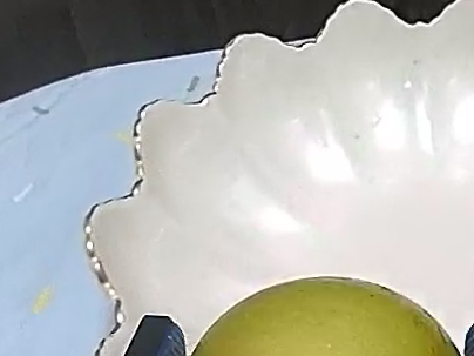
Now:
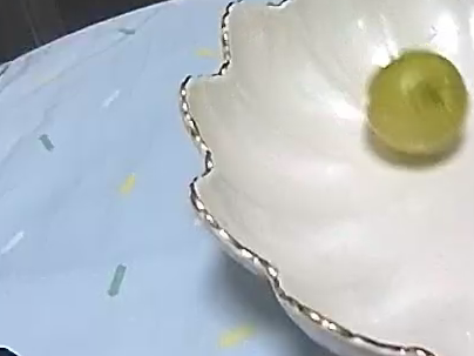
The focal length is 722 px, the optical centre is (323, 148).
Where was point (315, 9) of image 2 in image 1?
[242, 104]
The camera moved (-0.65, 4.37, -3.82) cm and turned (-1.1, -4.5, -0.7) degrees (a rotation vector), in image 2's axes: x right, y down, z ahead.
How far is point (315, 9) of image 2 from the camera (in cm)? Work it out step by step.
Match in image 1: (242, 104)
Lens distortion: small
Corrected for the turn = (242, 104) rotated by (1.1, 4.5, 0.7) degrees = (300, 90)
Disparity in y = 90 - 9 = 81 px
Pixels from centre = 90 - 148 = -58 px
Depth = (focal length * move down - pixels from centre * move ahead) / disparity = (722 * 4.37 - (-58) * (-3.82)) / 81 = (3155.14 - 221.56) / 81 = 2933.58 / 81 = 36.2 cm
